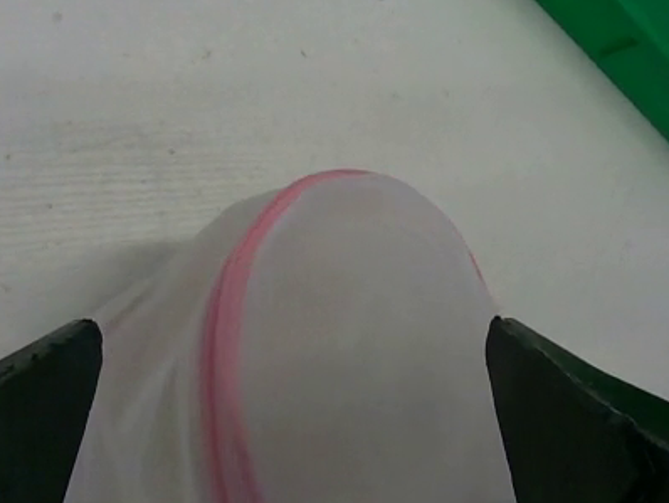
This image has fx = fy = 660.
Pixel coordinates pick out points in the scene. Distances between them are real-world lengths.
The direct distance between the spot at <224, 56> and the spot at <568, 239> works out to 28.3 centimeters.
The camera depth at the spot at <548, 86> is 47.8 centimeters.
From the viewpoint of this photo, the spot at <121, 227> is 31.4 centimeters away.
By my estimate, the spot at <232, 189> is 34.4 centimeters from the camera.
